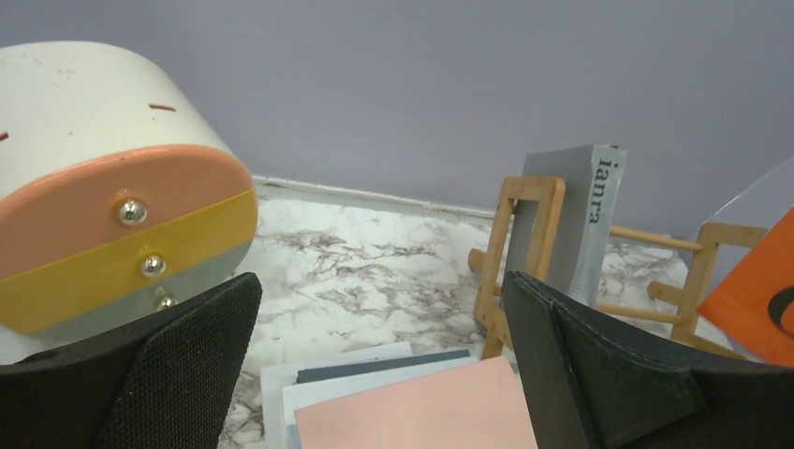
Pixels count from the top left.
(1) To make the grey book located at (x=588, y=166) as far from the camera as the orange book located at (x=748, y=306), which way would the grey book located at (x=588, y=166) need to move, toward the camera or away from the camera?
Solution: Toward the camera
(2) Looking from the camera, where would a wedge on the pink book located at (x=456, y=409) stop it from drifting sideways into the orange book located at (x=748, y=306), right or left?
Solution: Right
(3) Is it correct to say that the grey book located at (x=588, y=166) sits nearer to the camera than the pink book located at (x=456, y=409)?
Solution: No
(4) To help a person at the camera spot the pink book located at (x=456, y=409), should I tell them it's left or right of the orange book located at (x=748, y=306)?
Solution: Left
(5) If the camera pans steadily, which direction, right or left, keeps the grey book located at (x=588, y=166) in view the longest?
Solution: Right
